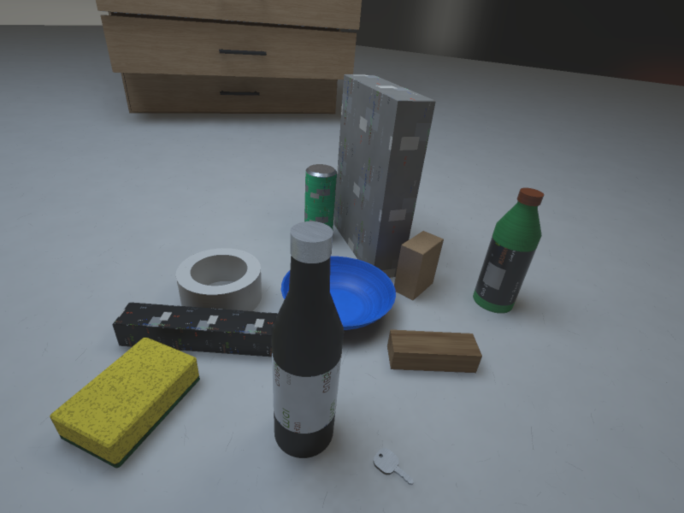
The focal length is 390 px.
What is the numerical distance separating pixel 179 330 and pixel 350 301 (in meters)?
0.233

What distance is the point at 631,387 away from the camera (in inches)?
18.81

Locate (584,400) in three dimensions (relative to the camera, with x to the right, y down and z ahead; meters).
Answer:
(0.283, 0.168, 0.456)

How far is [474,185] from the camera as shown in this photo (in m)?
1.018

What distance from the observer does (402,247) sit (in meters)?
0.564

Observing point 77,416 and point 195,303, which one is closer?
point 77,416

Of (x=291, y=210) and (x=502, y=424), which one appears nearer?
(x=502, y=424)

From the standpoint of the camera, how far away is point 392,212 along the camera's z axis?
0.567m

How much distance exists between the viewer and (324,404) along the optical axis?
33.8 centimetres

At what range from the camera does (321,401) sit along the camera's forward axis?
13.13 inches

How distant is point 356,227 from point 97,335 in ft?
1.313

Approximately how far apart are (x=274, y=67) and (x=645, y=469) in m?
1.291

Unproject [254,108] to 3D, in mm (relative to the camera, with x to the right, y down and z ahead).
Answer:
(-330, -559, 1468)

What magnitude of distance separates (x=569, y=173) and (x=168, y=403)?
1.212 m

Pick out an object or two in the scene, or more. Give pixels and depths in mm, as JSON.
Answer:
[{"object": "key", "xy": [390, 464], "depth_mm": 370}, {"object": "box", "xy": [417, 264], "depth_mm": 557}]

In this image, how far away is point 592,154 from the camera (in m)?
1.366

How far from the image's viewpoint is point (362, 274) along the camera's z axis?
0.599m

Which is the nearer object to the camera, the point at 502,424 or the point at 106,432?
the point at 106,432
